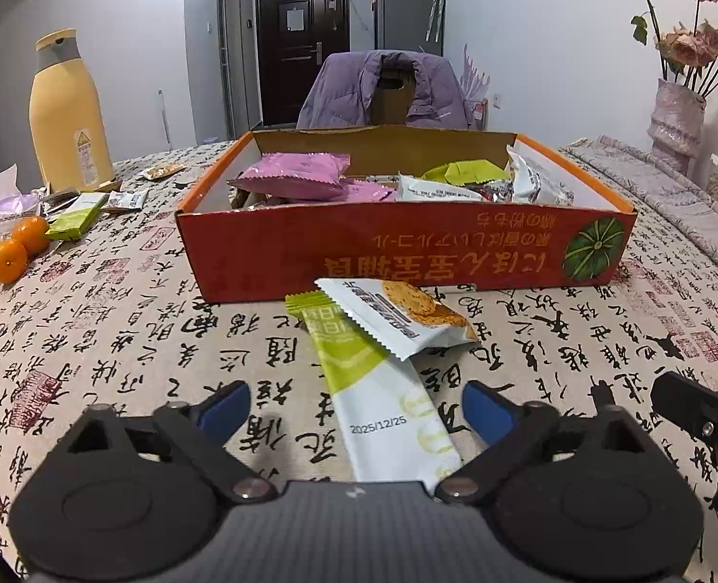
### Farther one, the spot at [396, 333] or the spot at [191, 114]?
spot at [191, 114]

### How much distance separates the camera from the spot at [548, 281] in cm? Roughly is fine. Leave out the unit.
24

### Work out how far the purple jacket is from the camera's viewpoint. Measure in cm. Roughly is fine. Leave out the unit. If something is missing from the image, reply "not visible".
105

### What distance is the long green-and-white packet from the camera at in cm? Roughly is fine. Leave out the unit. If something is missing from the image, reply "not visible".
14

